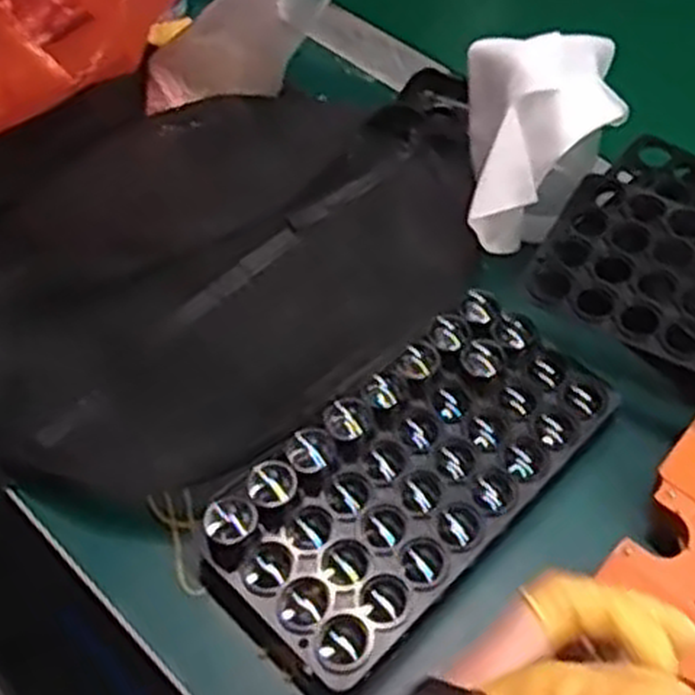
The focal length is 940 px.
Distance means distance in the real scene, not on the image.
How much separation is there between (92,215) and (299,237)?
0.117 metres

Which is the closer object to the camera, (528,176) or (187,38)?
(528,176)

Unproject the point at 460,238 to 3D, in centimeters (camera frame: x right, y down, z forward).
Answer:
(6.2, -5.9, 50.7)

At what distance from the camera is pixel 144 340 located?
1.638 feet

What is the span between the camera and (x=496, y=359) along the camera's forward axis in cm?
47.3

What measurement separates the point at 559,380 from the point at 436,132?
0.175 metres

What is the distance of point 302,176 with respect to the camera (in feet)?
1.819

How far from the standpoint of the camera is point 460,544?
0.432 m

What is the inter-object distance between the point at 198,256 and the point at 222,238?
18 millimetres

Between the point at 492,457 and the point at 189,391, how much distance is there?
0.155m

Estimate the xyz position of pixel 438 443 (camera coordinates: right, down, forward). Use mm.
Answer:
(45, 46, 463)

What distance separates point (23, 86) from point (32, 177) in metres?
0.120

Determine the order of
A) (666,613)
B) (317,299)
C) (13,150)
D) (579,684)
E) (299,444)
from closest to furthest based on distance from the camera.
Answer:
1. (579,684)
2. (666,613)
3. (299,444)
4. (317,299)
5. (13,150)

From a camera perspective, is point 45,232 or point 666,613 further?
point 45,232

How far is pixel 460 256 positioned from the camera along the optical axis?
50.6 cm

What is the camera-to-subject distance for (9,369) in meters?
0.494

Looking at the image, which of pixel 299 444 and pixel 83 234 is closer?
pixel 299 444

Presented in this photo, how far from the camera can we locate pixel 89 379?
0.495m

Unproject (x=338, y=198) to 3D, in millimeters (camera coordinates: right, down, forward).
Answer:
(-5, -86, 535)

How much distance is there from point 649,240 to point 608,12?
0.506 m

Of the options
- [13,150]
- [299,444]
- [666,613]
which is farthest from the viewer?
[13,150]

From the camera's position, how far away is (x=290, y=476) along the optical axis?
444 millimetres

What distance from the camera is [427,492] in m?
0.447
